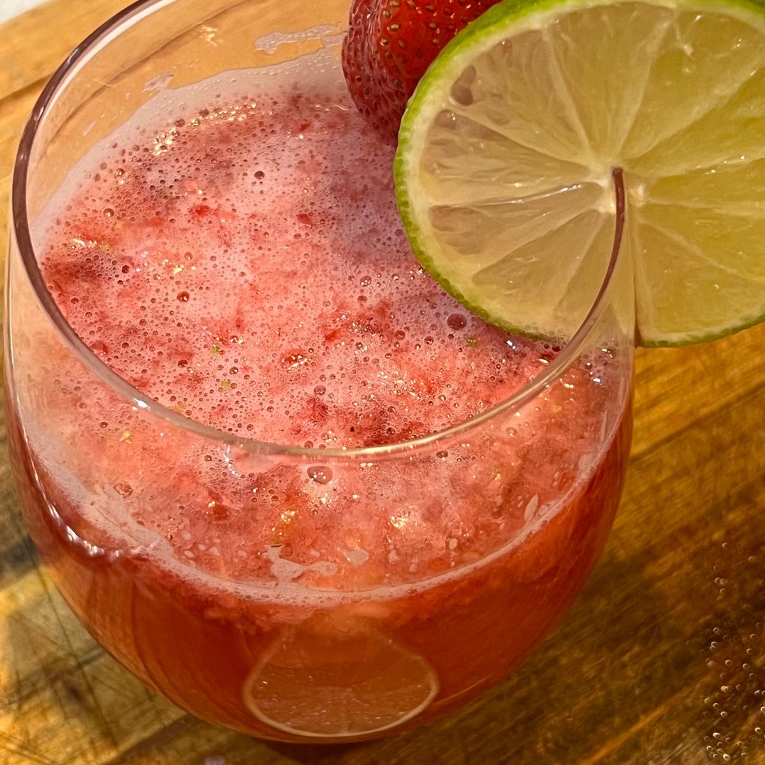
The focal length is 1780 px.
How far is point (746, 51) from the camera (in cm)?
24.7
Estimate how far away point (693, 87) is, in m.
0.250
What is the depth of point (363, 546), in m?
0.230
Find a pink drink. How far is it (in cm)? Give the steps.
Location: (303, 364)
Edges: (129, 125), (454, 704)
Size in pixels = sqrt((454 - 129)**2 + (704 - 125)**2) = 664 px
True size ~ 9.3 cm
Distance from the camera = focal length * true size / size in pixels = 1780 * 9.3 / 664 = 24.9 cm
